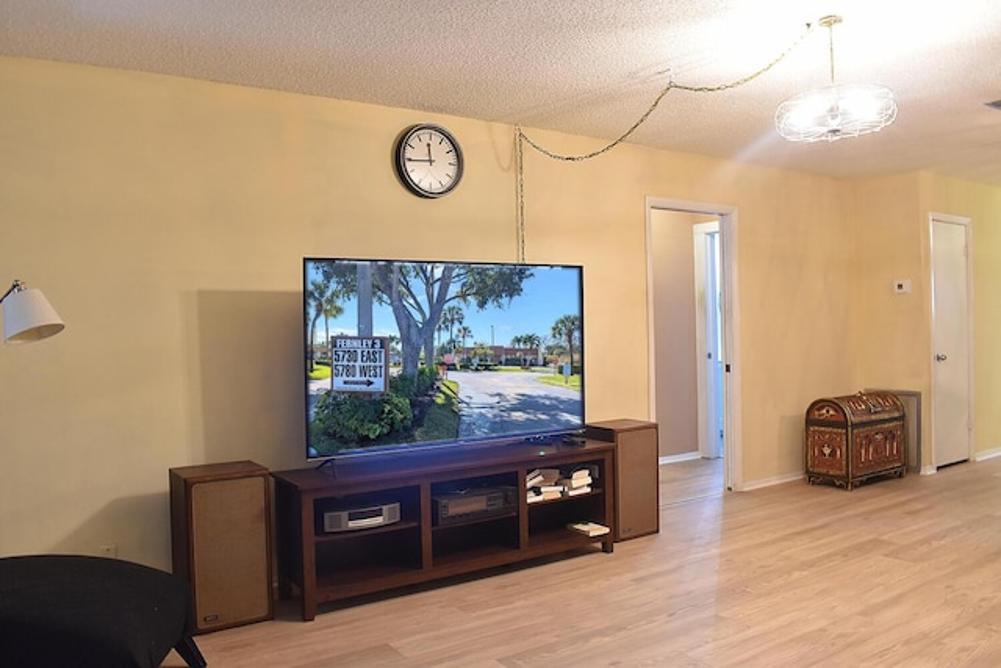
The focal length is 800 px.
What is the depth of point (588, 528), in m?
4.070
